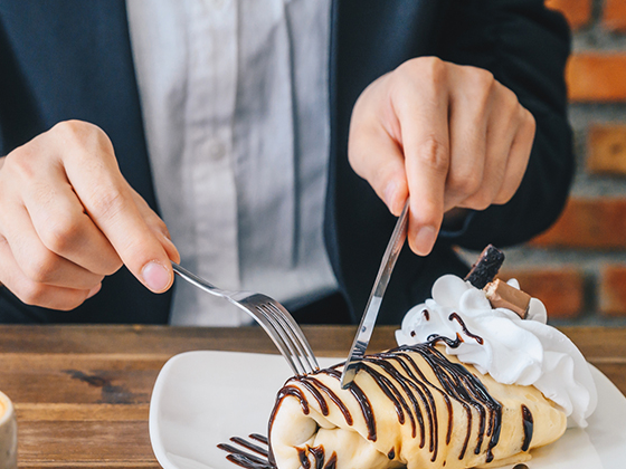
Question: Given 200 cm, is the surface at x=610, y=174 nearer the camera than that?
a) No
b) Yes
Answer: b)

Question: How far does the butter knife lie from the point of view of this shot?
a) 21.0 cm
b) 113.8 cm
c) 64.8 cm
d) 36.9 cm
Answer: c)

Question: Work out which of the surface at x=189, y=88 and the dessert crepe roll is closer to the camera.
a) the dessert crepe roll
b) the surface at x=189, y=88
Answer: a)

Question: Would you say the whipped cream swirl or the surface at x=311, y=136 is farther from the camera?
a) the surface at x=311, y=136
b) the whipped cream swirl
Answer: a)

